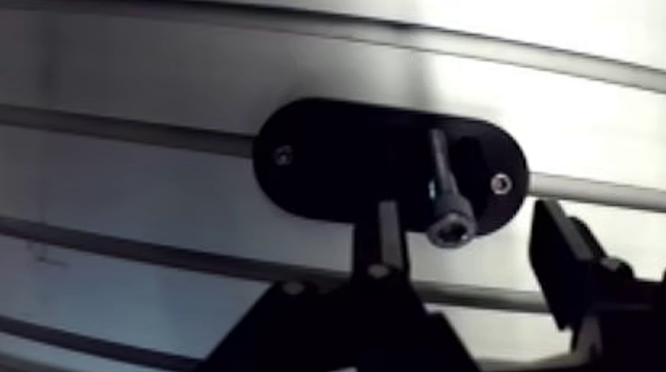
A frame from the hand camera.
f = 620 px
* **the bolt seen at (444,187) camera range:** 194 mm.
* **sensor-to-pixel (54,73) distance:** 236 mm.
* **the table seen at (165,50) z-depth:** 233 mm.
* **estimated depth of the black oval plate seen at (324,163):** 227 mm.
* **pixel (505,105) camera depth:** 232 mm.
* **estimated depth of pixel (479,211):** 229 mm.
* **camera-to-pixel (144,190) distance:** 244 mm.
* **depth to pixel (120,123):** 244 mm.
